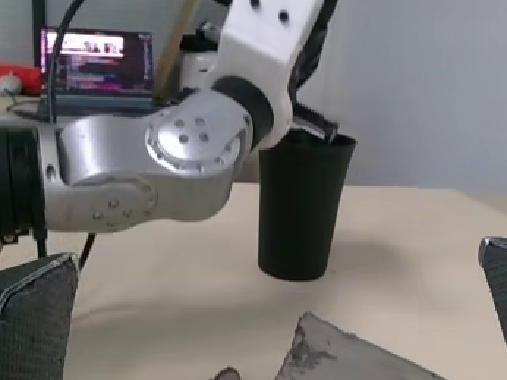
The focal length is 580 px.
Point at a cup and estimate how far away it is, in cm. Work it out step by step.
Pixel: (306, 225)
Edge pixels: (261, 195), (338, 213)
Size in the image = √((338 - 261)² + (213 - 195)²) = 79 px
True size ≈ 6.9 cm
Distance from the camera = focal length · true size / size in the image = 580 · 6.9 / 79 = 50.7 cm
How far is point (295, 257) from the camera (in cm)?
50.0
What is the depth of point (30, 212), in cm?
31.2
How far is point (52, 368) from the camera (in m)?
0.09
